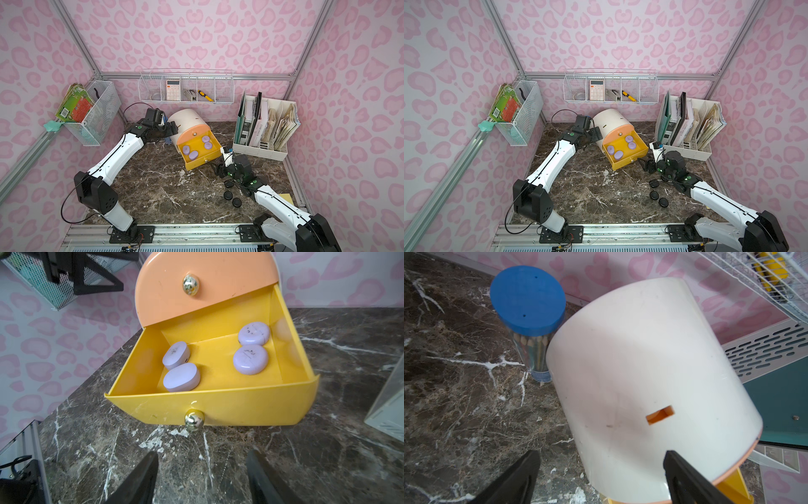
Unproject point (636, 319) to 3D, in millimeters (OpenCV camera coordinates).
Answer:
(31, -48, 124)

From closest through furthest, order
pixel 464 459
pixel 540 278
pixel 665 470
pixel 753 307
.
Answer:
pixel 665 470 < pixel 540 278 < pixel 464 459 < pixel 753 307

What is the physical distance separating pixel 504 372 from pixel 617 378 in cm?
28.2

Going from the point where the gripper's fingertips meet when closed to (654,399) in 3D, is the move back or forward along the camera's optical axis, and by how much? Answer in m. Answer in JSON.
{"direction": "forward", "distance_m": 0.021}

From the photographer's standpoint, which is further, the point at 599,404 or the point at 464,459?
the point at 464,459

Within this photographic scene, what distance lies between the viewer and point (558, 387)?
0.174 meters

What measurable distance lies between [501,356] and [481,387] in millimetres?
69

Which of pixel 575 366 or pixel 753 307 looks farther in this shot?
pixel 753 307

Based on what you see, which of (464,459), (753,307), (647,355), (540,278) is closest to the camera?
(647,355)

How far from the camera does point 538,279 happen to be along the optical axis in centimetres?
14.6

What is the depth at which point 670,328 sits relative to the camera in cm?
12.7

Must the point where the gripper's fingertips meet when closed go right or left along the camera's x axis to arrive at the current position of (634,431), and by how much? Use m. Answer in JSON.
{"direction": "right", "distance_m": 0.028}

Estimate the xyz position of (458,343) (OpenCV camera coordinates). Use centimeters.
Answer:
(-28.7, -6.6, 28.4)

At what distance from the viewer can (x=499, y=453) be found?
267 mm

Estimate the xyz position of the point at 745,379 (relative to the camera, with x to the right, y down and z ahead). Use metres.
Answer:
(0.353, 0.004, 0.344)

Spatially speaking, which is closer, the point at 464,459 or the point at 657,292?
the point at 657,292

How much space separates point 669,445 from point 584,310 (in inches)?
5.16

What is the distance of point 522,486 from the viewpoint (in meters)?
0.078

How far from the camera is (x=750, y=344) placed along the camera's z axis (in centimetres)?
36.2

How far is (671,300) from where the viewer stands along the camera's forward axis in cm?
13.5

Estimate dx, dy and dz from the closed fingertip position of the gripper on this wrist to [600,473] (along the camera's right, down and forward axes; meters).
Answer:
(-0.001, 0.041, 0.049)

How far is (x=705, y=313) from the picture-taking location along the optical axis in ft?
1.305

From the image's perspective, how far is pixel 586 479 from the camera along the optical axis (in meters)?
0.306

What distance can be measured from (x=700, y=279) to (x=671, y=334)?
29.5cm

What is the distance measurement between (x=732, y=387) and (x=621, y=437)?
0.114 m

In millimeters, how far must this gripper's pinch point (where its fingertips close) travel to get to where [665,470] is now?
47

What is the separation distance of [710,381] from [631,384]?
73 millimetres
